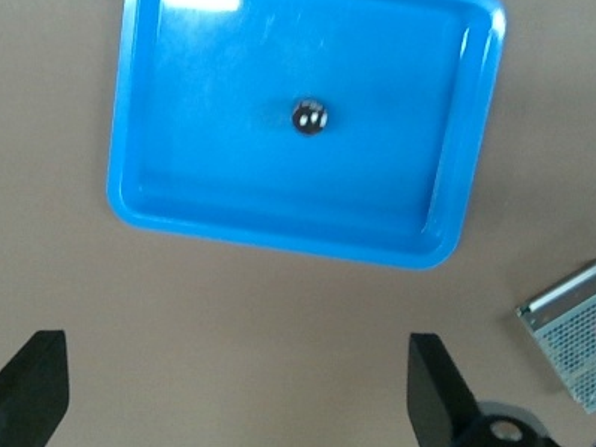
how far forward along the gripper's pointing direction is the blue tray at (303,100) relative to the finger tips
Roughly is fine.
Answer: About 39 centimetres
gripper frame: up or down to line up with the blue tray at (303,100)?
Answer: Up
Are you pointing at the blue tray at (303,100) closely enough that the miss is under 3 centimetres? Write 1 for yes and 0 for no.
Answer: 0
